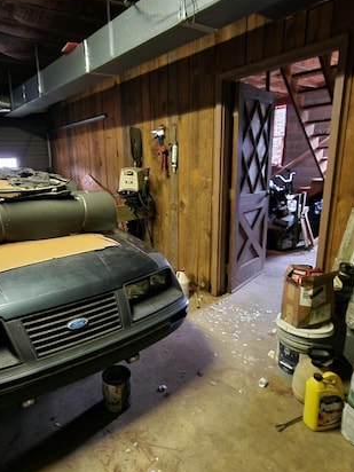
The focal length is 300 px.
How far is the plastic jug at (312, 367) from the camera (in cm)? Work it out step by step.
Edge pixels: (328, 350), (293, 395)
Physical span ≈ 36.1 cm
Apparent span = √((328 − 293)² + (395 − 350)²) = 57 px
Distance from the camera = focal length × physical span / apparent span = 300 × 36.1 / 57 = 190.0 cm
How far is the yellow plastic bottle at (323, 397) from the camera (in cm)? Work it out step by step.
Edge pixels: (325, 371), (325, 431)
Physical span ≈ 34.6 cm
Apparent span = 431 − 371 = 60 px
Distance from the camera = focal length × physical span / apparent span = 300 × 34.6 / 60 = 173.0 cm
